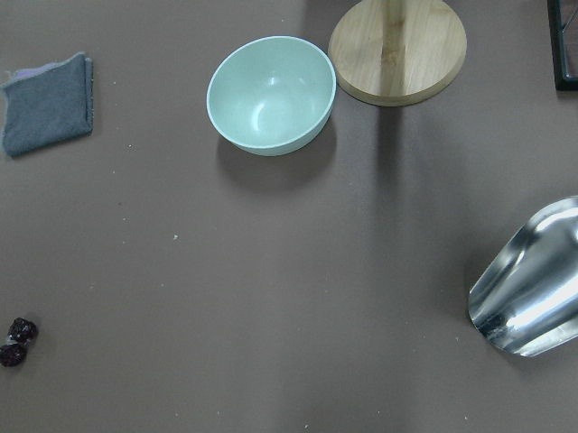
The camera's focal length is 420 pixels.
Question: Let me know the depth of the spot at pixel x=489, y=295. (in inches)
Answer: The spot at pixel x=489, y=295 sits about 13.9 inches away.

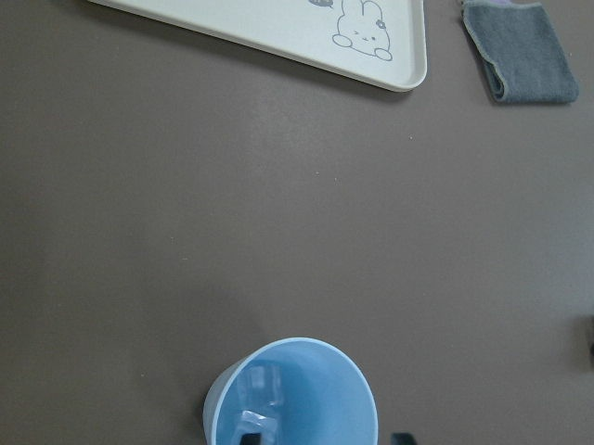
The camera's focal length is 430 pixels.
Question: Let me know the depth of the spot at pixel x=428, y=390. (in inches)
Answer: The spot at pixel x=428, y=390 sits about 12.2 inches away.

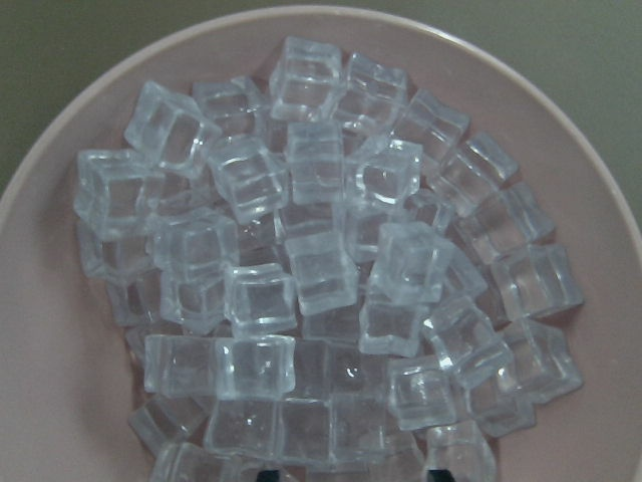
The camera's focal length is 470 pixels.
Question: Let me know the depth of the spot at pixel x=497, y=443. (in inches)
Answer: The spot at pixel x=497, y=443 sits about 7.5 inches away.

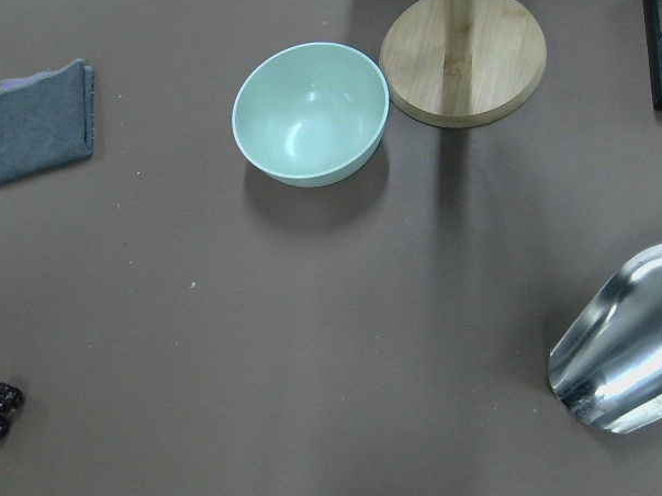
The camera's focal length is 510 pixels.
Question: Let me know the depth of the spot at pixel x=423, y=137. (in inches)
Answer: The spot at pixel x=423, y=137 sits about 17.9 inches away.

